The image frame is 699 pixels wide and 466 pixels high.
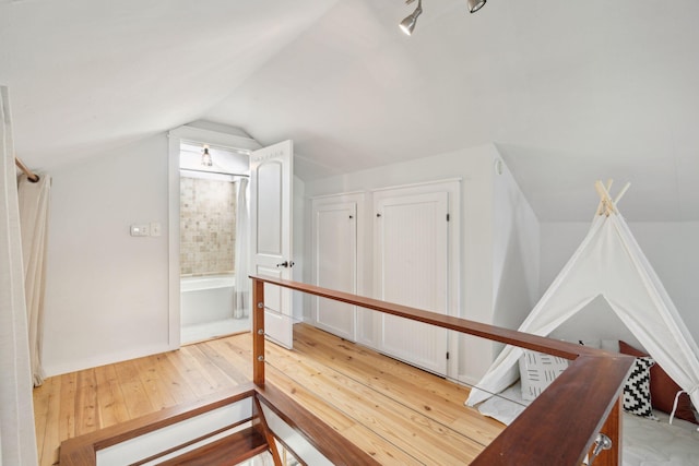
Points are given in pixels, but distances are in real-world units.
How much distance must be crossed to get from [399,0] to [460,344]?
248cm

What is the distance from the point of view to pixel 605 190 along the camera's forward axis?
2043 mm

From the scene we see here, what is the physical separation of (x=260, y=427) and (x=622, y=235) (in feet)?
8.97

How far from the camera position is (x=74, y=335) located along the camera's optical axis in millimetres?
2703

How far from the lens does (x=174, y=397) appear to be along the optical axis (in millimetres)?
2281

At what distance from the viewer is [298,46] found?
6.89 feet

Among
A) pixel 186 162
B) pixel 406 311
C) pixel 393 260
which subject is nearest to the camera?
pixel 406 311

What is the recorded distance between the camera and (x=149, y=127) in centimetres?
253

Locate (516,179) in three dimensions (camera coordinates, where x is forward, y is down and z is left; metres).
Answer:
(2.66, -0.46, -1.43)

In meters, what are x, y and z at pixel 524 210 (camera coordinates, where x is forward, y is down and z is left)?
(2.85, -0.21, -1.61)

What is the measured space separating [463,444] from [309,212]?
10.1ft

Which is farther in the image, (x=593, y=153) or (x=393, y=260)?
(x=393, y=260)

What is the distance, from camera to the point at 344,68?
225 cm

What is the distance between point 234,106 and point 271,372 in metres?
2.58

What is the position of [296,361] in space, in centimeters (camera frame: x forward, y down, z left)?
(291, 121, 50)

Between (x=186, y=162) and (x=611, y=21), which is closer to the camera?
(x=611, y=21)

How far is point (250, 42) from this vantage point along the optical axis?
1621mm

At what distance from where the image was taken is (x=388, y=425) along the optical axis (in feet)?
6.56

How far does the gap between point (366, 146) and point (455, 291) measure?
159 centimetres

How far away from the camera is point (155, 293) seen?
3082mm

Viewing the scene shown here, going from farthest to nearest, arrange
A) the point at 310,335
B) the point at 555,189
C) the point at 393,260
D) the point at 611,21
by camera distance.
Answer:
the point at 310,335
the point at 393,260
the point at 555,189
the point at 611,21

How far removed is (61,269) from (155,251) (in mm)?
697

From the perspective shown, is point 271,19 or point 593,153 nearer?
point 271,19
